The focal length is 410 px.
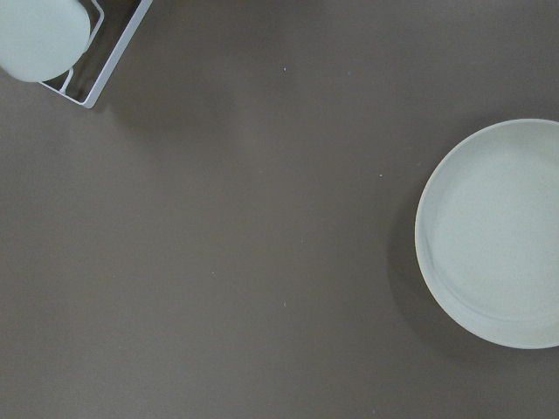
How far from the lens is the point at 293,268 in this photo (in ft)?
1.235

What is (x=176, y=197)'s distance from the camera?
0.379 meters

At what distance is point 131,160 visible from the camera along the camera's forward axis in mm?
380

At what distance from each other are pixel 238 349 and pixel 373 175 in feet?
0.668

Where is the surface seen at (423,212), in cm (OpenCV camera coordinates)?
(12.6, 0.1, 35.8)

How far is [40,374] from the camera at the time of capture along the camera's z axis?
0.380m

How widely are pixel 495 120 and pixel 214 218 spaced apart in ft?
0.904

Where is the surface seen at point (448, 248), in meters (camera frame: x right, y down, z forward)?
(0.153, 0.033, 0.369)

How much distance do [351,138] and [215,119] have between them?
12.8cm

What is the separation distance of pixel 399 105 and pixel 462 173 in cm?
8.4

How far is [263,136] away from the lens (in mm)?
378

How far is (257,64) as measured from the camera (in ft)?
1.244

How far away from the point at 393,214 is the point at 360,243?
41 millimetres

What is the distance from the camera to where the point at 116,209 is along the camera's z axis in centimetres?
38.0

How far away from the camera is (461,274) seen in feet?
1.207

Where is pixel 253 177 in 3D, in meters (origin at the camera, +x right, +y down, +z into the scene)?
(-0.024, -0.032, 0.378)

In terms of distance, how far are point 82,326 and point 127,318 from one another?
0.143 ft

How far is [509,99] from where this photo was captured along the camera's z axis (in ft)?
1.229
